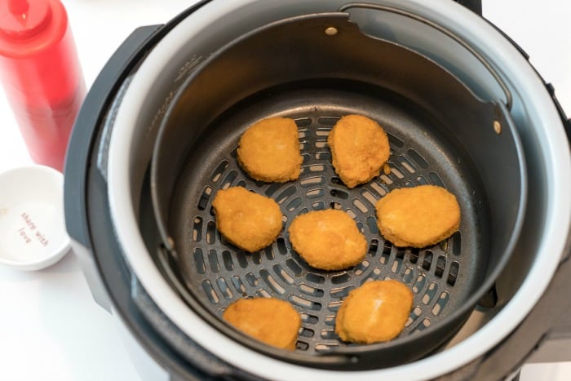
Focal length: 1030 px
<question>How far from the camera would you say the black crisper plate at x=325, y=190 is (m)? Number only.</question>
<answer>0.68</answer>
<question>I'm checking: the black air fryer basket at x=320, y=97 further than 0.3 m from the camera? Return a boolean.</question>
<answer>True</answer>
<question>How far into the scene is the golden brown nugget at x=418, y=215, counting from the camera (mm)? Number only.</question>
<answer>649</answer>
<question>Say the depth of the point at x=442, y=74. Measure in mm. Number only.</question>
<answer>645</answer>
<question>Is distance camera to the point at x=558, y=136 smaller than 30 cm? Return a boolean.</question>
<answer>False</answer>
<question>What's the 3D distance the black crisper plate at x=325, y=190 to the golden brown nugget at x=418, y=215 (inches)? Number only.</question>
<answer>3</answer>
